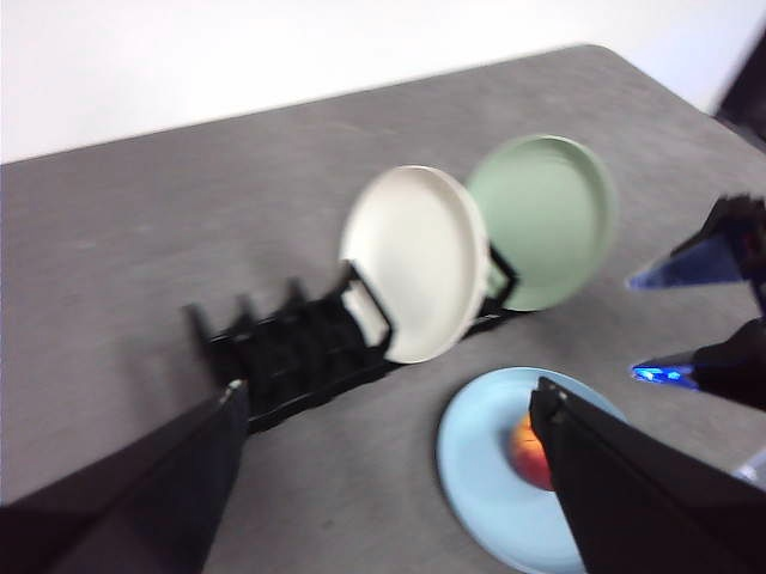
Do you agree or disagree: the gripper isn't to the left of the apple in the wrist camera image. Disagree
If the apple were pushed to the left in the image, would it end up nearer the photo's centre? Yes
